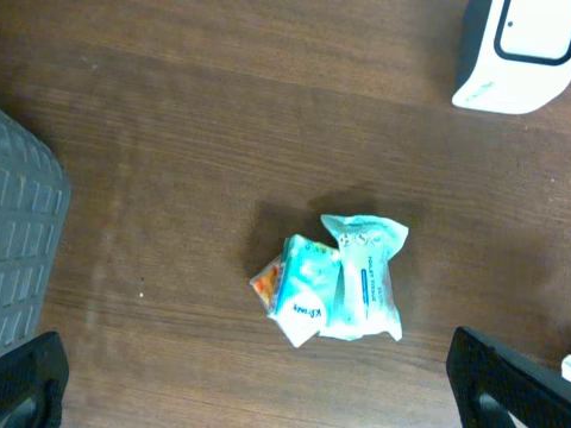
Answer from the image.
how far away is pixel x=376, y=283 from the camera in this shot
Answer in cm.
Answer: 35.1
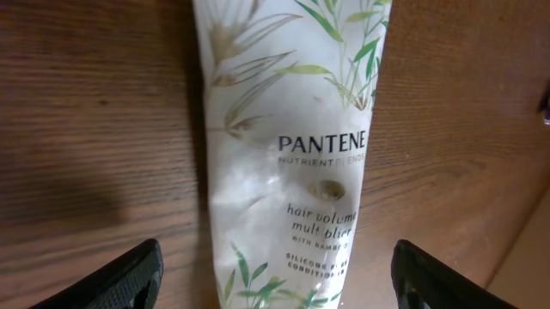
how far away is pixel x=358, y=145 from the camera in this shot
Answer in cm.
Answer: 9.3
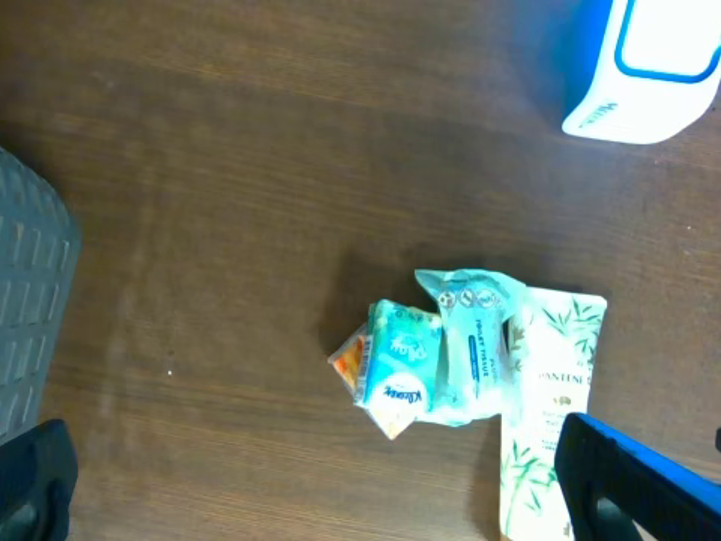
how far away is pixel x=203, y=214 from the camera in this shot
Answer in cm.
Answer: 38.5
